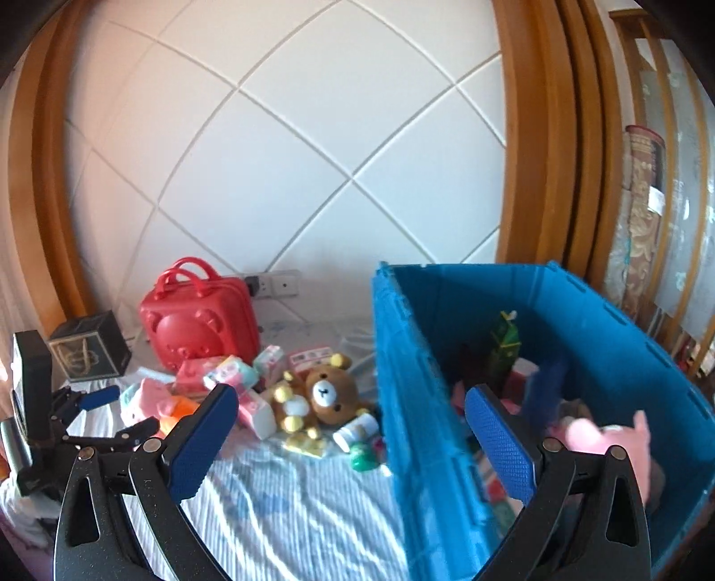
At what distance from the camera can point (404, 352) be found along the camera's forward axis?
285 mm

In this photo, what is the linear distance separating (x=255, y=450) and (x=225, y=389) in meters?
0.459

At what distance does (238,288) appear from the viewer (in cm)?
58.9

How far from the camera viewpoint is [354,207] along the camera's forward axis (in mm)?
714

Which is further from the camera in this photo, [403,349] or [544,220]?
[544,220]

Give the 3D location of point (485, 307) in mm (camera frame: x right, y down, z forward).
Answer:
(272, 6, 519)

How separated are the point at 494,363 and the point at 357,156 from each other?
59.6cm

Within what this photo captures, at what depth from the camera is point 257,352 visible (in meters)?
0.661

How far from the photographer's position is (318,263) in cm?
78.2

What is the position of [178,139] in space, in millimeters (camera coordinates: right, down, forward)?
(-493, -469, 567)

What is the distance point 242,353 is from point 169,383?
23.8 centimetres

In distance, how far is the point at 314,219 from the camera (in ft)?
2.368

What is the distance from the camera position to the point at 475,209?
728 millimetres

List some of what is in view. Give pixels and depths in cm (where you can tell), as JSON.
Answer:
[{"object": "wall socket", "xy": [279, 284], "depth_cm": 79.9}, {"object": "green carton", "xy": [505, 344], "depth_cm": 48.4}, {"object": "pink pig plush", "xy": [599, 440]}]

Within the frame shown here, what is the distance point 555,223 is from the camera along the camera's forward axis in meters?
0.597

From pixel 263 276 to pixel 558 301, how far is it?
2.521 feet

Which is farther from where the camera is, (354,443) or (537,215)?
(537,215)

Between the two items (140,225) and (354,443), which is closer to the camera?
(354,443)
